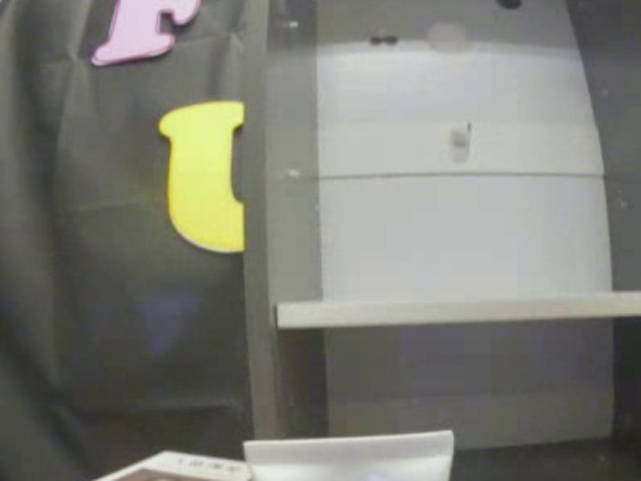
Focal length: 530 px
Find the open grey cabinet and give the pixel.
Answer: column 491, row 217
